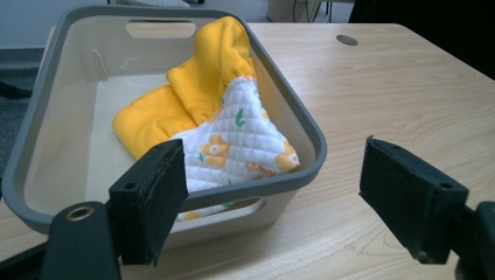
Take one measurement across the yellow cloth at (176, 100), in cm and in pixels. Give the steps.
Actual size ≈ 16.3 cm
Edge pixels: (126, 147), (246, 35)
Apparent size = sqrt((246 - 126)^2 + (147 - 35)^2) = 164 px
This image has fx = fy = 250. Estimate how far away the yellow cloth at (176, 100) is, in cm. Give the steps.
Depth = focal length * actual size / apparent size = 250 * 16.3 / 164 = 24.8 cm
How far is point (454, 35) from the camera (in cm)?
100.2
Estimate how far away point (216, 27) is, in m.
0.244
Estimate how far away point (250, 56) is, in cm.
29.3
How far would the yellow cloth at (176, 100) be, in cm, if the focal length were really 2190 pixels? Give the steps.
Depth = focal length * actual size / apparent size = 2190 * 16.3 / 164 = 217.7 cm
